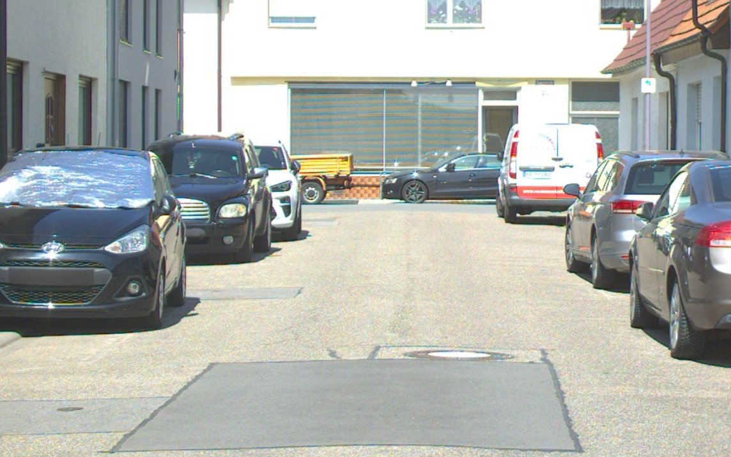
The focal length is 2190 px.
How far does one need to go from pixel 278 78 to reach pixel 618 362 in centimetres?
4476

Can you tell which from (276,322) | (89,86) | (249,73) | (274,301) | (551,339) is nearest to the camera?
(551,339)

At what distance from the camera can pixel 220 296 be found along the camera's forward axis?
71.1 feet

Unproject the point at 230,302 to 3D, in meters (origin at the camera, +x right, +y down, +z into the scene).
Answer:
(-1.28, 0.69, 20.91)

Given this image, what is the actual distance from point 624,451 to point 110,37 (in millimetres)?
23987

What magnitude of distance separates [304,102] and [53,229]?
41933 millimetres

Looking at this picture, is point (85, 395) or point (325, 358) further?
point (325, 358)

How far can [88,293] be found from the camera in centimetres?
1772

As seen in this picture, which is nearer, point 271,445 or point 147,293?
point 271,445

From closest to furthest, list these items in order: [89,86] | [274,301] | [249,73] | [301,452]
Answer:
[301,452] → [274,301] → [89,86] → [249,73]

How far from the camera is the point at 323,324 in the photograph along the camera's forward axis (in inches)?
720

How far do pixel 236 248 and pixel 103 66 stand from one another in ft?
22.4

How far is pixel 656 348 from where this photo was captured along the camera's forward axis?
53.3 feet

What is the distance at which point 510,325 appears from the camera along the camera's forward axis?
59.6ft

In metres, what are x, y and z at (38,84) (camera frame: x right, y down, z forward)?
(-4.28, -1.88, 28.85)

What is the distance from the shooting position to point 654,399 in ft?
43.0

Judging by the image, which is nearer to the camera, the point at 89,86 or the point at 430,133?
the point at 89,86

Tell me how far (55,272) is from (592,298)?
6.09 metres

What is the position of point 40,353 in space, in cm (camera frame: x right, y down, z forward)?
(-239, 91, 1628)

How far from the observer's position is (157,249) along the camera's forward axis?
1810 cm

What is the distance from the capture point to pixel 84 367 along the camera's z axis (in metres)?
15.2

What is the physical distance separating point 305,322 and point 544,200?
74.3 ft

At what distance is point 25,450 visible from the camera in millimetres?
11031
